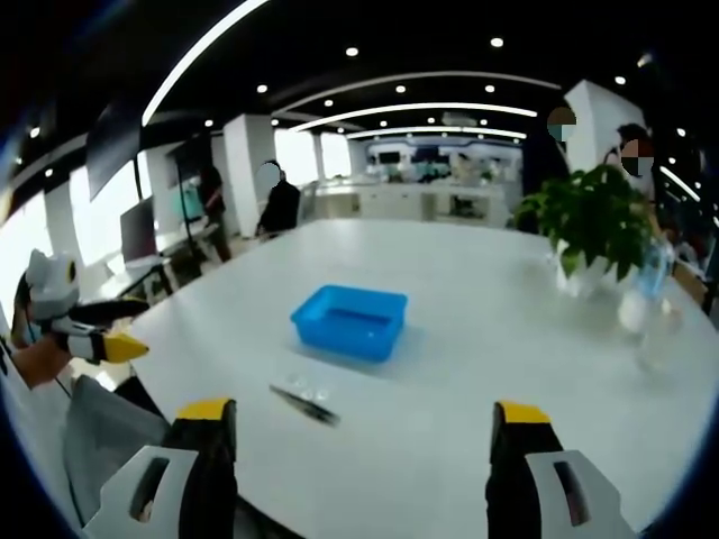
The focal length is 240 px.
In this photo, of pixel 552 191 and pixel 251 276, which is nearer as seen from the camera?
pixel 552 191

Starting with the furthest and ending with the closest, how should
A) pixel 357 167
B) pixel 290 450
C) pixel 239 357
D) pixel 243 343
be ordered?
pixel 357 167 > pixel 243 343 > pixel 239 357 > pixel 290 450

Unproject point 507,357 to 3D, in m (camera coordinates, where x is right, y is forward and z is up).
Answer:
(0.229, 0.316, -0.111)

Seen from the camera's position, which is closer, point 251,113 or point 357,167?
point 251,113

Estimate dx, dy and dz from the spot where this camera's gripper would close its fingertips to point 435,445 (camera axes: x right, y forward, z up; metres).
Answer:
(0.078, 0.091, -0.116)

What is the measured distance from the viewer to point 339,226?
3.668ft

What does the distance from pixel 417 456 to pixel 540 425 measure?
194 mm

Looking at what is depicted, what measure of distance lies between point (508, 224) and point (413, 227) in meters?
1.47

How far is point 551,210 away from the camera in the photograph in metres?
0.41

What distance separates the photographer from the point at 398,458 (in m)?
0.21

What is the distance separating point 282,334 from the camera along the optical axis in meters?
0.42

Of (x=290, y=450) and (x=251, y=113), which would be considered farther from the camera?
(x=251, y=113)

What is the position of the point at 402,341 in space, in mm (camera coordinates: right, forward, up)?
(67, 382, -90)

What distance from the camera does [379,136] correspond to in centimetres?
482.9

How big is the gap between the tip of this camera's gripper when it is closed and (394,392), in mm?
190

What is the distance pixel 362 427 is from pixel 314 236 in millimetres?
870

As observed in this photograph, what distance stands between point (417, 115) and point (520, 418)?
19.410ft

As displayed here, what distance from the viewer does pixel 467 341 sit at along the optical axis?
0.36m

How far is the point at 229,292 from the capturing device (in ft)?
1.97

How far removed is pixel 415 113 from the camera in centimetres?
424.3

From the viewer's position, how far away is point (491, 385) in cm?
27.6

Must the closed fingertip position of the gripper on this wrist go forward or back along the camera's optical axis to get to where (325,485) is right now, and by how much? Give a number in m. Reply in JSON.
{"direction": "forward", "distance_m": 0.058}

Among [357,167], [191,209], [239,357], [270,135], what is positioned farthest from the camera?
[357,167]

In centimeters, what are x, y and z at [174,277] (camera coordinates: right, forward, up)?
(-213.0, 209.8, 10.7)

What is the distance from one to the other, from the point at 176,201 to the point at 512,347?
2.20 meters

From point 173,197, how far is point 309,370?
6.641 feet

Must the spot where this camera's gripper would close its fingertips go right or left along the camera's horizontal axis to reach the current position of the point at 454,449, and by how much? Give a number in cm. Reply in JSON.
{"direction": "right", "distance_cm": 9.9}
